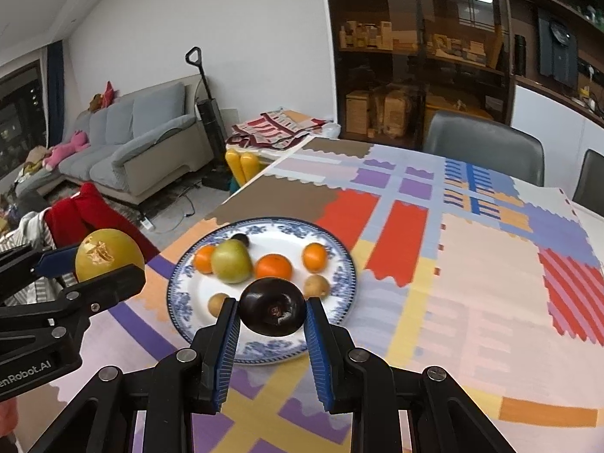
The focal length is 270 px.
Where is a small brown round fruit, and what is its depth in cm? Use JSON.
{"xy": [316, 286], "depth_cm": 26.1}
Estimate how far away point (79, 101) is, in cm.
310.8
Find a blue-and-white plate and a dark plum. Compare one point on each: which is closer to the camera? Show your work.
Blue-and-white plate: at (273, 235), depth ~ 36.1 cm
Dark plum: at (271, 305), depth ~ 10.6 cm
Comparison: 10.6 < 36.1
Closer to the camera: dark plum
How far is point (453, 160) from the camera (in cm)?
50.6
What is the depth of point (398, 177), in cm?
46.6
